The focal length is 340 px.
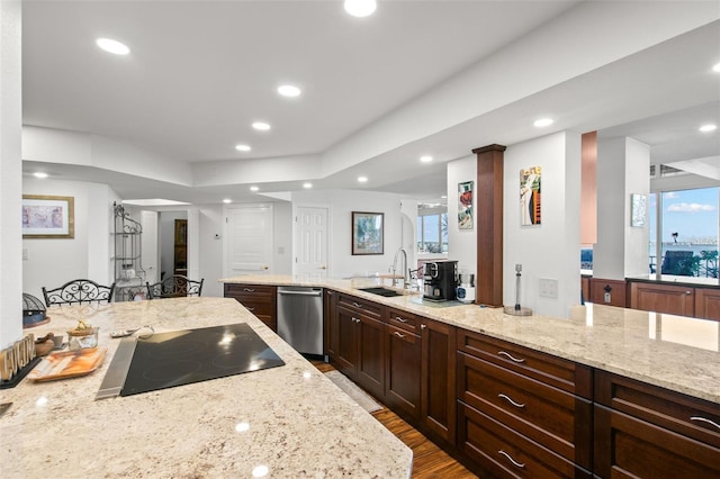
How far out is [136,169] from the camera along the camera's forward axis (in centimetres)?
379

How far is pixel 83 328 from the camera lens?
1.51 metres

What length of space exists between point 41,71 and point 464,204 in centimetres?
317

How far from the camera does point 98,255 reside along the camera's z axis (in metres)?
4.32

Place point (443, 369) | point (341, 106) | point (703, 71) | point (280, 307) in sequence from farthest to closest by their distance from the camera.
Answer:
point (280, 307) > point (341, 106) > point (443, 369) > point (703, 71)

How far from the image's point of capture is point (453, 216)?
3.16 m

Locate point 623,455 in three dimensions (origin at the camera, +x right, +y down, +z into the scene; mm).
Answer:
(1079, 885, 1375)

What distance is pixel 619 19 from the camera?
1.38 m

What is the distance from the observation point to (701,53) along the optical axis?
1.34 metres

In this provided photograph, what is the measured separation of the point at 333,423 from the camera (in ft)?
3.04

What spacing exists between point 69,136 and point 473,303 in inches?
160

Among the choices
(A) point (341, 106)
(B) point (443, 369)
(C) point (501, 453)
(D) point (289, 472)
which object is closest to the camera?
(D) point (289, 472)

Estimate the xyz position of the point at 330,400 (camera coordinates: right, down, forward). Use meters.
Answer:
(-0.09, 0.51, 1.07)

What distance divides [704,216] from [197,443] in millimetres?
7290

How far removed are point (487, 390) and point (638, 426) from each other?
744 millimetres

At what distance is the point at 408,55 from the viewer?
1913 mm

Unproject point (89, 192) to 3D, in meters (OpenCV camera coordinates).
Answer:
(-3.43, -0.59, 4.27)

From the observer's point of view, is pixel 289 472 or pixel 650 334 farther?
pixel 650 334

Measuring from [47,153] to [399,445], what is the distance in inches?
159

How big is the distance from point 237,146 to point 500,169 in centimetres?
283

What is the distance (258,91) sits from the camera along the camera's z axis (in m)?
2.43

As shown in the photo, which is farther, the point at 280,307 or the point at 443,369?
the point at 280,307

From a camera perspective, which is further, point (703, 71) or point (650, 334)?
point (650, 334)
